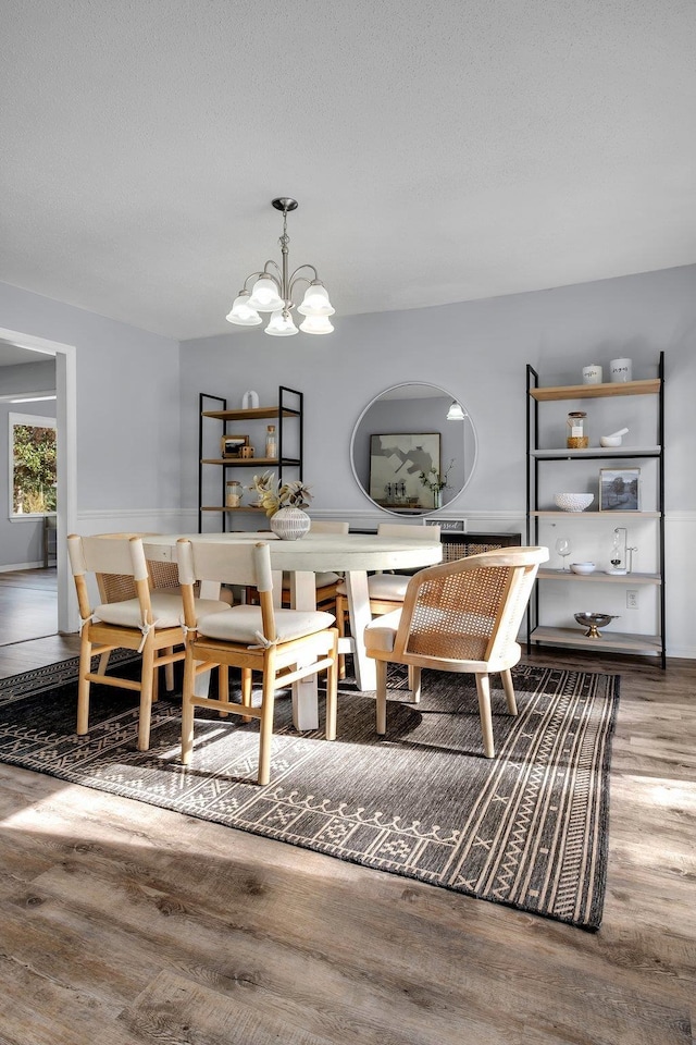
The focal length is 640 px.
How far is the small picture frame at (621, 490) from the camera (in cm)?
414.8
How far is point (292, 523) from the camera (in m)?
3.269
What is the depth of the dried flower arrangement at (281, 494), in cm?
340.2
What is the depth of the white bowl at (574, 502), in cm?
411.3
